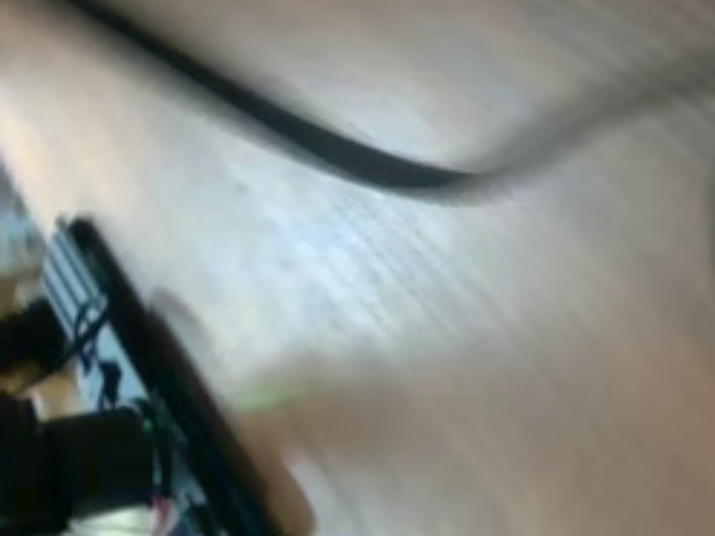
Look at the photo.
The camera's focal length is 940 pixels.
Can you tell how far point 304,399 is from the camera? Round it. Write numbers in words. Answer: Fifty centimetres
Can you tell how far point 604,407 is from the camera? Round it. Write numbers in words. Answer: Thirty-five centimetres
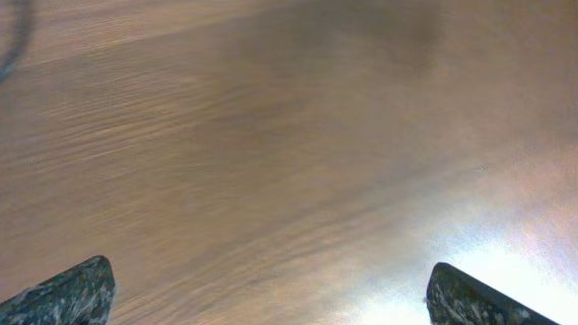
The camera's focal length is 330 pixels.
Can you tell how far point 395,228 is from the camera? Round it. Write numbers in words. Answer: Thirty-six centimetres
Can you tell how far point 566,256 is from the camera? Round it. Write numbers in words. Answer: Forty-one centimetres
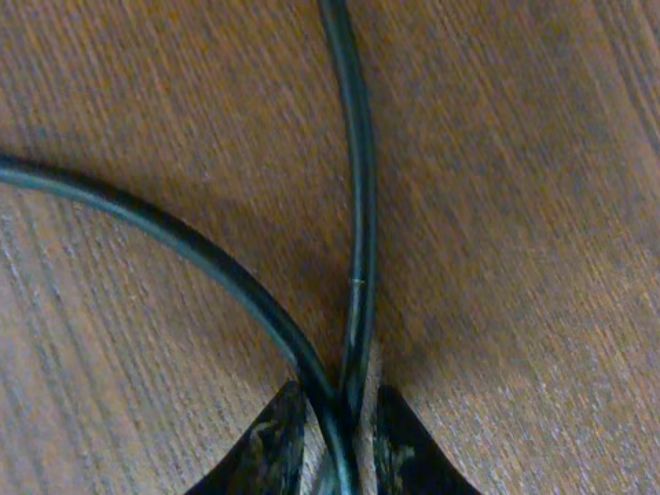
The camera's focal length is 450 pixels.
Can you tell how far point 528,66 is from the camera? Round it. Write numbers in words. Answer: Ten centimetres
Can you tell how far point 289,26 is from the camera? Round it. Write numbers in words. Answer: Ten centimetres
